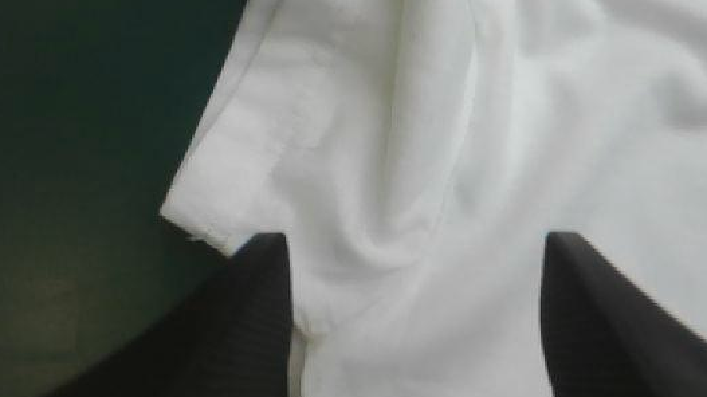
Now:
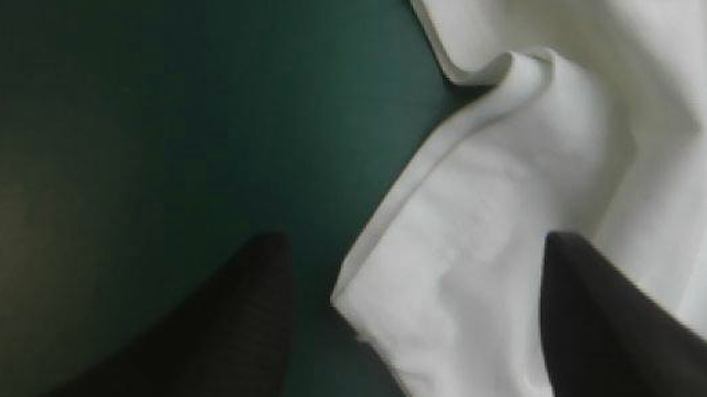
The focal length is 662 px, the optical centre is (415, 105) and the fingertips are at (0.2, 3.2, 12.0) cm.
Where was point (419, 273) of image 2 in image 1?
[246, 170]
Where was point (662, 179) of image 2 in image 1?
[424, 17]
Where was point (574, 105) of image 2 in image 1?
out of view
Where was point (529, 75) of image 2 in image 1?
out of view
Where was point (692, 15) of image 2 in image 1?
out of view
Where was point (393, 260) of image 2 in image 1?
[216, 164]
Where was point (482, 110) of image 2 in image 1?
[260, 1]
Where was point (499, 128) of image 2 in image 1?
[284, 14]
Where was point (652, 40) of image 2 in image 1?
out of view
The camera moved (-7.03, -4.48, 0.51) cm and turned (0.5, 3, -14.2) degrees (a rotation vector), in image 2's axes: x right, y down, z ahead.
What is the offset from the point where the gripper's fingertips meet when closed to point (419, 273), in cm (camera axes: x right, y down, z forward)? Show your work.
Same point in image 1: (246, 170)
Lens distortion: small
Corrected for the turn = (246, 170) rotated by (-0.5, -3, 14.2) degrees = (197, 128)
Shift in x = 197 - 419 = -222 px
Pixels from centre = 197 - 415 = -218 px
Depth = (focal length * move right - pixels from centre * move ahead) / shift = (662 * (-7.03) - (-218) * 0.51) / (-222) = (-4653.86 - (-111.18)) / (-222) = -4542.68 / (-222) = 20.5 cm
Right of the camera = (x - centre x) * depth / focal length = (419 - 415) * 20.5 / 662 = 0.1 cm
Down from the camera = (y - centre y) * depth / focal length = (273 - 105) * 20.5 / 662 = 5.2 cm
Offset = (right, down, depth) - fingertips = (0.1, 5.2, 20.5) - (0.2, 3.2, 12.0) = (-0.1, 2.0, 8.5) cm
Would the fingertips close on that exact spot? no
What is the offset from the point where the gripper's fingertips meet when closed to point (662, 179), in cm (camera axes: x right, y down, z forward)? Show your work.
Same point in image 1: (424, 17)
Lens distortion: small
Corrected for the turn = (424, 17) rotated by (-0.5, -3, 14.2) degrees = (410, 23)
Shift in x = 410 - 662 = -252 px
Pixels from centre = 410 - 415 = -5 px
Depth = (focal length * move right - pixels from centre * move ahead) / shift = (662 * (-7.03) - (-5) * 0.51) / (-252) = (-4653.86 - (-2.55)) / (-252) = -4651.31 / (-252) = 18.5 cm
Right of the camera = (x - centre x) * depth / focal length = (662 - 415) * 18.5 / 662 = 6.9 cm
Down from the camera = (y - centre y) * depth / focal length = (179 - 105) * 18.5 / 662 = 2.1 cm
Offset = (right, down, depth) - fingertips = (6.9, 2.1, 18.5) - (0.2, 3.2, 12.0) = (6.7, -1.1, 6.5) cm
Would the fingertips close on that exact spot? no
